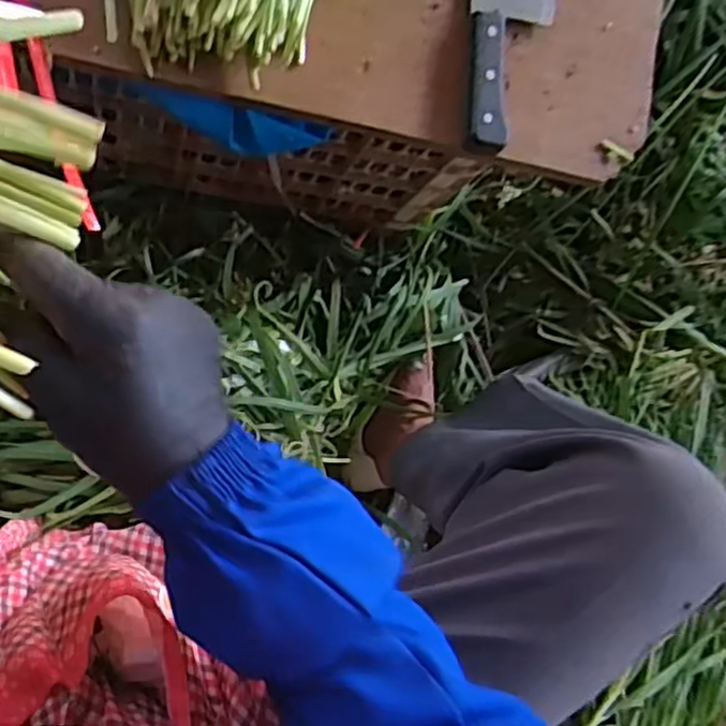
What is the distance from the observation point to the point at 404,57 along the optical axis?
591 mm

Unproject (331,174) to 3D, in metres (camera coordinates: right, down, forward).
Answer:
(-0.038, -0.162, 0.704)

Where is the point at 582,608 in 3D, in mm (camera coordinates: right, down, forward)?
(120, 140, 407)

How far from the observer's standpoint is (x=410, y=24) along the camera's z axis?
59.7 cm

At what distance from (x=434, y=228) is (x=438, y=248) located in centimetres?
2.5

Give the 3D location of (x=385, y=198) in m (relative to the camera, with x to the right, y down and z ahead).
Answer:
(0.012, -0.150, 0.763)

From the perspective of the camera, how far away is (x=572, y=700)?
405 millimetres

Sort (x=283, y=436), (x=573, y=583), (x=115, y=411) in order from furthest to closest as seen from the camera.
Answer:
(x=283, y=436), (x=573, y=583), (x=115, y=411)

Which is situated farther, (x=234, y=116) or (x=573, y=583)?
(x=234, y=116)

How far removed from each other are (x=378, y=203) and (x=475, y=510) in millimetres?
391

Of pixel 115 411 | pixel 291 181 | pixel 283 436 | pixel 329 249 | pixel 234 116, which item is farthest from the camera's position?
pixel 329 249

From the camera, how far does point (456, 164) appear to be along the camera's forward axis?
0.696 m

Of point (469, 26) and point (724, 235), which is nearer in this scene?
point (469, 26)

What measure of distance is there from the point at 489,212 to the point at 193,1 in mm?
467

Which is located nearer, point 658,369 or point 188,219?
point 188,219

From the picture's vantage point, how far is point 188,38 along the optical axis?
0.518 metres

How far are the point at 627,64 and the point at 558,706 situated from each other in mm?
482

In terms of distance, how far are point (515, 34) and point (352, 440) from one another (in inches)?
14.62

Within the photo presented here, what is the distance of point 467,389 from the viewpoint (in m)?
0.814

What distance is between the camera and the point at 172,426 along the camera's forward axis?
0.269 meters

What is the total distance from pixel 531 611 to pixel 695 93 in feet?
2.186

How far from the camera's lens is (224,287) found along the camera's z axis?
674mm

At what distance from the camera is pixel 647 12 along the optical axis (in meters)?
0.661
